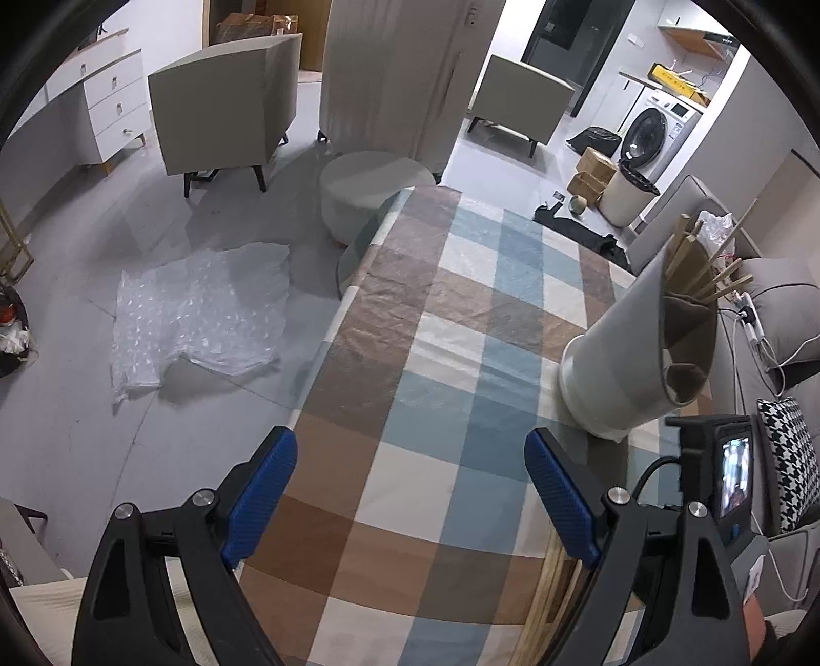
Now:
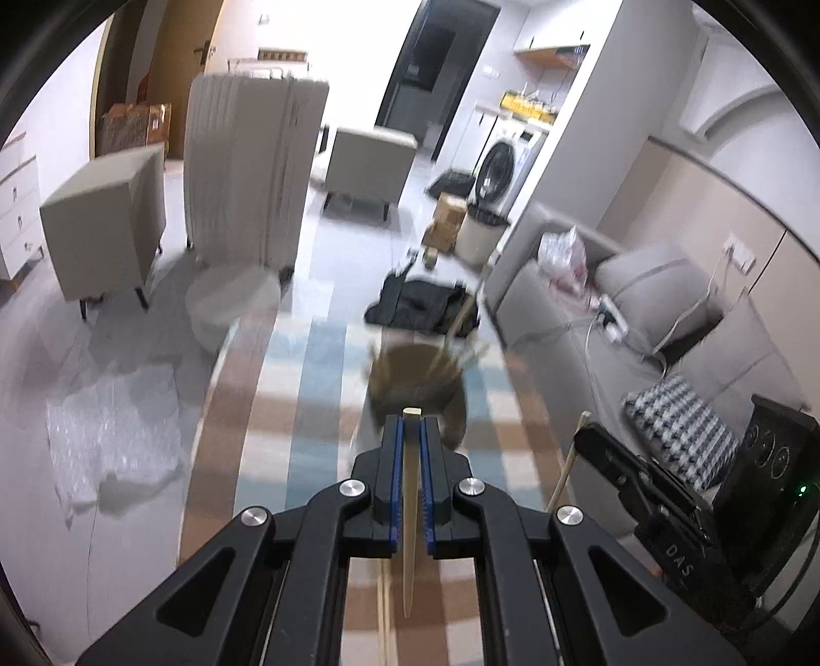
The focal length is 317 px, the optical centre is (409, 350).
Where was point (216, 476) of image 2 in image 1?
[366, 368]
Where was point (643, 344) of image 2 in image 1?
[772, 354]
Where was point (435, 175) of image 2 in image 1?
[575, 130]
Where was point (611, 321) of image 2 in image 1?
[750, 321]
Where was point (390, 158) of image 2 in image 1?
[546, 94]
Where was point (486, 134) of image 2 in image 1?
[632, 100]
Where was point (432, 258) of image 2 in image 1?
[581, 205]
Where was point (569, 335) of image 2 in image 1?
[720, 319]
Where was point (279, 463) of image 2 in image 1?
[464, 368]
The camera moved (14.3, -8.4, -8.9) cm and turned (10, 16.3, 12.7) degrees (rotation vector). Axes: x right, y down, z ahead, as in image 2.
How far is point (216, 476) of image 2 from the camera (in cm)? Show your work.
Same point in image 1: (366, 368)
Lens distortion: too large to triangulate
Estimated depth ≈ 31.6 cm
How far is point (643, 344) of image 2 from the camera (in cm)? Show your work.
Same point in image 1: (772, 354)
Lens distortion: too large to triangulate
Estimated depth ≈ 84.6 cm
